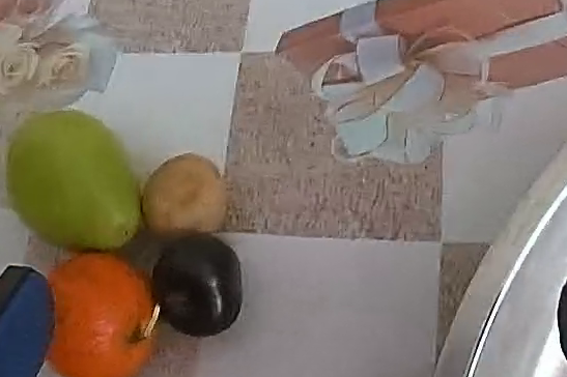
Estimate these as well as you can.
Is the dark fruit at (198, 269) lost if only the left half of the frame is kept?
no

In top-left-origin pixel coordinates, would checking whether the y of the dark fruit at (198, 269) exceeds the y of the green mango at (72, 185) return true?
yes

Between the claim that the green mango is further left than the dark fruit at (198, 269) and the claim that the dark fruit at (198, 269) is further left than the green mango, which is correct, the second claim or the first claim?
the first claim

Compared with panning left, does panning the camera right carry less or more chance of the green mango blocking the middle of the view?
less

